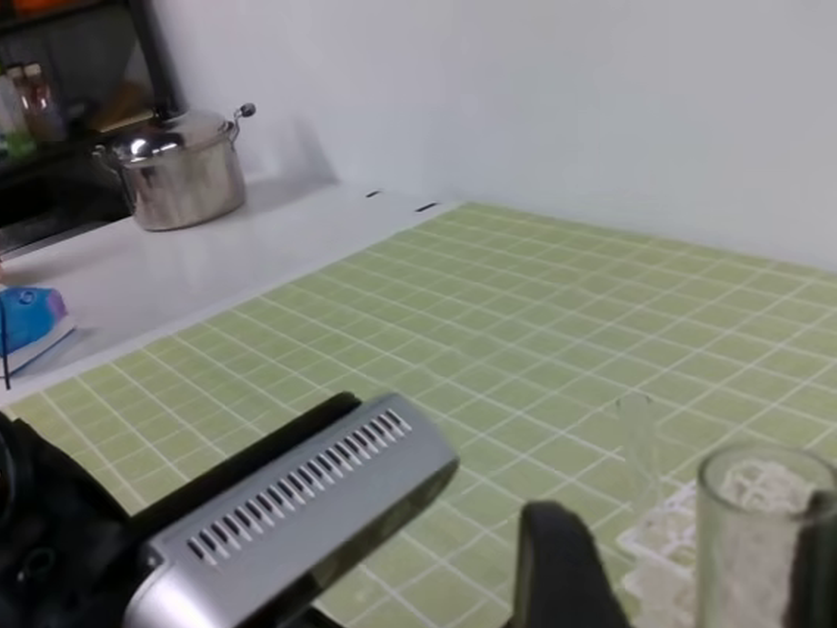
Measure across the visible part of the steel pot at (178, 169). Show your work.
Physical span: about 16.7 cm
Opposite edges: (172, 120), (202, 222)
Apparent span = sqrt((202 - 172)^2 + (222 - 120)^2) = 106 px
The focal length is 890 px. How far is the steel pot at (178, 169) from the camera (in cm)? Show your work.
Depth = focal length * physical span / apparent span = 890 * 16.7 / 106 = 140.2 cm
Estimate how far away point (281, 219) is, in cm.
134.1
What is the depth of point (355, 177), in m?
1.44
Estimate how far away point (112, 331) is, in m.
1.06
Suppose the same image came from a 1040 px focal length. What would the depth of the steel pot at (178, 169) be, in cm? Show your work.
Depth = focal length * physical span / apparent span = 1040 * 16.7 / 106 = 163.8 cm
